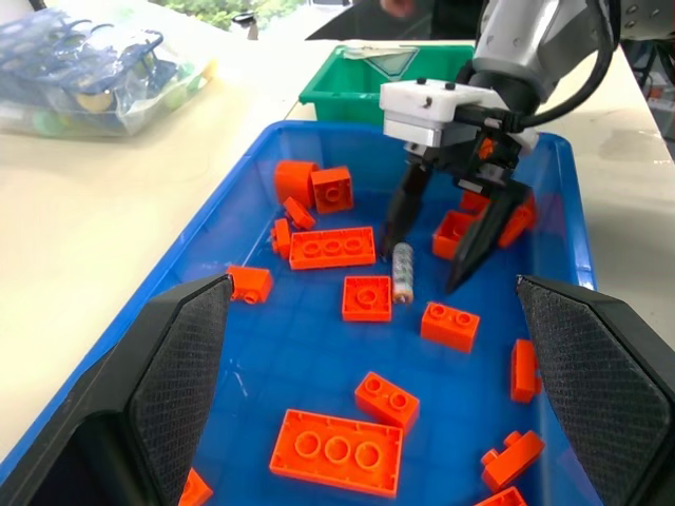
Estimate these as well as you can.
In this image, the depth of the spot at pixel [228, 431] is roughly 22cm.
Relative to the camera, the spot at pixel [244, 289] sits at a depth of 28cm.
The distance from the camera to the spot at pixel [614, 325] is 7cm.
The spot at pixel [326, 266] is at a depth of 30cm.
